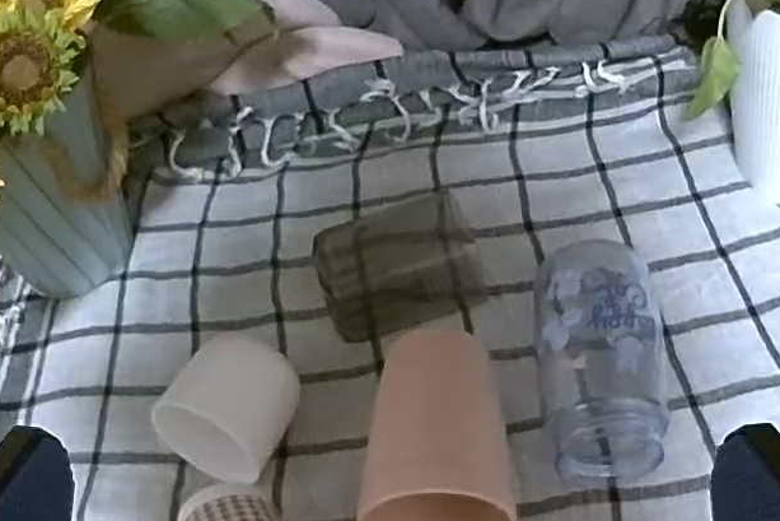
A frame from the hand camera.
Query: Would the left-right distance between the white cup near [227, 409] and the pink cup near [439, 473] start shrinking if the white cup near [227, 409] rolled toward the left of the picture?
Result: no
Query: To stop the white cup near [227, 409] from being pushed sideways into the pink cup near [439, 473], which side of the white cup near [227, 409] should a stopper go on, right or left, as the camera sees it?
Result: right
